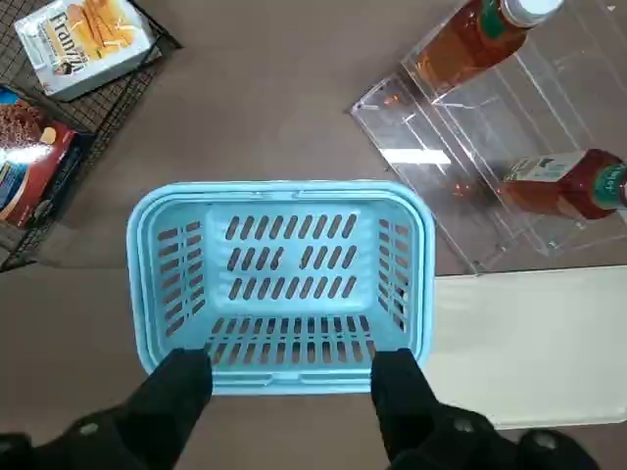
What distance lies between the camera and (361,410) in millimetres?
620

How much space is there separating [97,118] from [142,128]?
0.212 ft

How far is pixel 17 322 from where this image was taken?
590mm

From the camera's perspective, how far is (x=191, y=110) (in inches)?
21.42

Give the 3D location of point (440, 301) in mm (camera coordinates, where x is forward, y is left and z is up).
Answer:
(589, -193, -97)

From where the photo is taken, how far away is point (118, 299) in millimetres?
586

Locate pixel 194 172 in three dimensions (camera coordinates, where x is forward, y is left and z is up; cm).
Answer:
(55.8, 18.0, 9.8)

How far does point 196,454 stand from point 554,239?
0.674m

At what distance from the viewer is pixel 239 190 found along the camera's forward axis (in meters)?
0.384

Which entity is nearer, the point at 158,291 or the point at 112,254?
the point at 158,291

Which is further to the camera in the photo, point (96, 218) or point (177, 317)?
point (96, 218)

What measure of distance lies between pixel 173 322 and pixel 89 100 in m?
0.345

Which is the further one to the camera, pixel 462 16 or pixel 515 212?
pixel 515 212

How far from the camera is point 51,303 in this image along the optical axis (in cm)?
58.6

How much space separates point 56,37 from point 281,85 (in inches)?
11.56

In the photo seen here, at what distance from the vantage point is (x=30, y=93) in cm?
53.5

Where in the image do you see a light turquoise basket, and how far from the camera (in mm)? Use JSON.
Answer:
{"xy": [284, 382], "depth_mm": 426}

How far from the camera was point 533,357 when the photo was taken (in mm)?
605
